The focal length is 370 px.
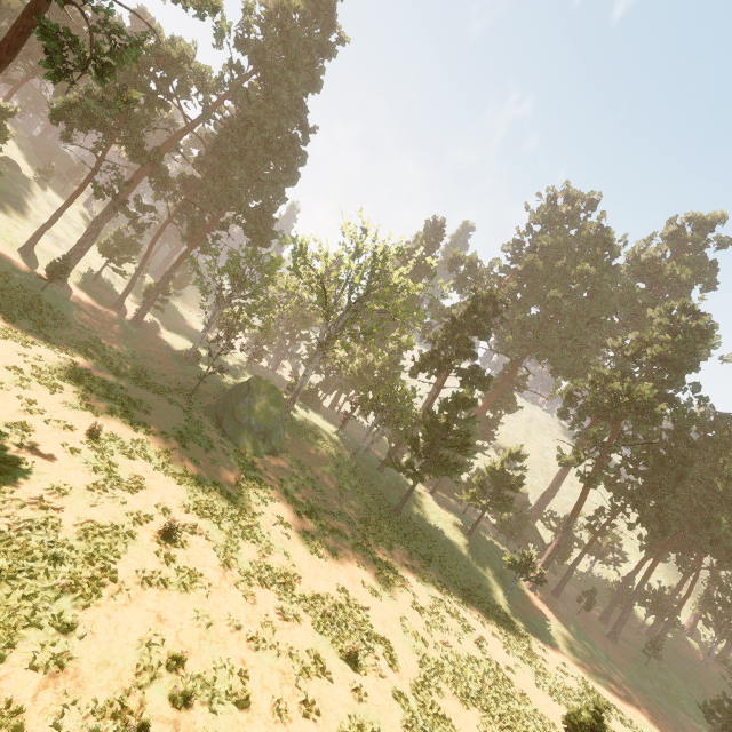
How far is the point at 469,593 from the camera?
30.9 m

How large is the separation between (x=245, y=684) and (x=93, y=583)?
5316 mm

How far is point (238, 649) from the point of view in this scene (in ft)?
39.0

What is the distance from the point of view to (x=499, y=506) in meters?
40.9

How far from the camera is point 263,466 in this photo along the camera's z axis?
28781 mm

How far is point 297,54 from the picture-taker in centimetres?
3666

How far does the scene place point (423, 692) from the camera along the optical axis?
16016 millimetres

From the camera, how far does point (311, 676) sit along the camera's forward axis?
508 inches

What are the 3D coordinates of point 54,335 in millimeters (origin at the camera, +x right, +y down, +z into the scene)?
(-22300, -2169, 26188)

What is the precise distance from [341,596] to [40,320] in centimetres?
2792

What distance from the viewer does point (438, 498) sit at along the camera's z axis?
1902 inches

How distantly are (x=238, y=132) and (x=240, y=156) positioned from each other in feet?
9.06

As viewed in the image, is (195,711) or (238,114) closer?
(195,711)

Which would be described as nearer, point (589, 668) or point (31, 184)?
point (589, 668)

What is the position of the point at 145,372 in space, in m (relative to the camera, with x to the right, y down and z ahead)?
(-18.90, 0.54, 31.42)

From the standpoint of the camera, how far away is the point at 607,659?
120ft

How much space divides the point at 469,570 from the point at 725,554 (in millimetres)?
31839

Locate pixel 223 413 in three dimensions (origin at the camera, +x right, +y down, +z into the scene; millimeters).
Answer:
(-11994, 3998, 30828)

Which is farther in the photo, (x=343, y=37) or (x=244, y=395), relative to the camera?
(x=343, y=37)

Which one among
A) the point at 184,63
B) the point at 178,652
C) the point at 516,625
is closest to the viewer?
the point at 178,652

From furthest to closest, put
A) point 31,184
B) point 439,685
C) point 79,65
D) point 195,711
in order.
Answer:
1. point 31,184
2. point 79,65
3. point 439,685
4. point 195,711

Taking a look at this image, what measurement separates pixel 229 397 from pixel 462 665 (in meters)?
25.2

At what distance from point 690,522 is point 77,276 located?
2885 inches
